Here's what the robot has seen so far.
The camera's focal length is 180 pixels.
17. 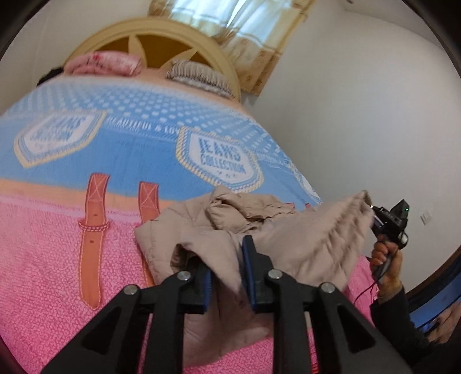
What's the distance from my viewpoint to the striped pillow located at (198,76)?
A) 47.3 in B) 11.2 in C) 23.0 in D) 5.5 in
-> A
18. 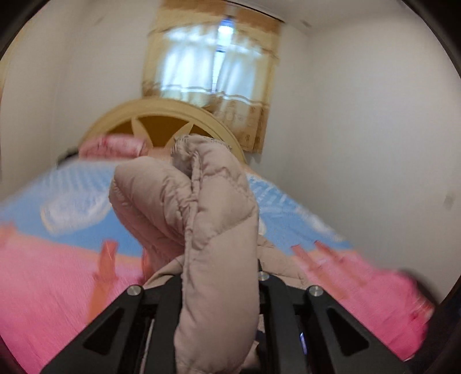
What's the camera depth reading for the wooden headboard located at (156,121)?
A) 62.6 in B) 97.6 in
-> A
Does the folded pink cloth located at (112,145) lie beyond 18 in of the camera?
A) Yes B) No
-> A
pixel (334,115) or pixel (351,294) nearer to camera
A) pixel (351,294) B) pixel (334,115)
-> A
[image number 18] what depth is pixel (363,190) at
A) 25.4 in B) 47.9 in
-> B
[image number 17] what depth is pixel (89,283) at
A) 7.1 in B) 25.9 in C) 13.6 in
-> A
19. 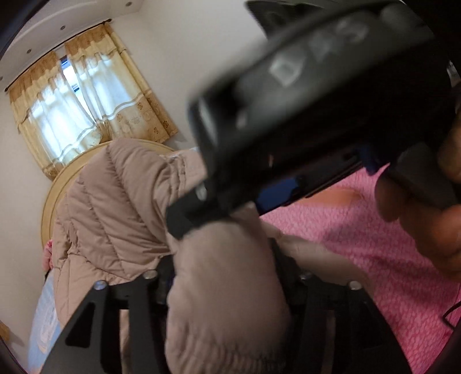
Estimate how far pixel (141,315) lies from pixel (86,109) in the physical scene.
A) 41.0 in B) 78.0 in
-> B
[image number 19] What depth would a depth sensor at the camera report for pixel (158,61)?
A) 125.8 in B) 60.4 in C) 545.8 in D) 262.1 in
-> B
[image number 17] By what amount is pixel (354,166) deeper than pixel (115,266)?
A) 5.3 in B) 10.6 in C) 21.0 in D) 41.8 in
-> D
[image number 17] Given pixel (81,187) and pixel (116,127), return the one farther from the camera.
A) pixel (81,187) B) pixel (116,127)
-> B
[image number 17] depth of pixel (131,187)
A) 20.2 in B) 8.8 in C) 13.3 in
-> C
